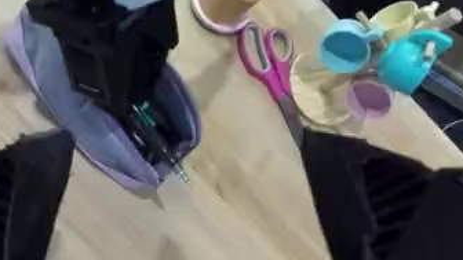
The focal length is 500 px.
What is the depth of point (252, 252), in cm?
55.1
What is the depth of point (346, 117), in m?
0.643
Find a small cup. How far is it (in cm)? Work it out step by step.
Location: (346, 50)
Edges: (336, 72), (358, 22)
Size in the image = sqrt((358 - 336)^2 + (72 - 22)^2) = 55 px
Real size: about 6.1 cm
Distance = focal length * real size / size in the image = 500 * 6.1 / 55 = 55.5 cm
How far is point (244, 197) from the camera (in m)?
0.566
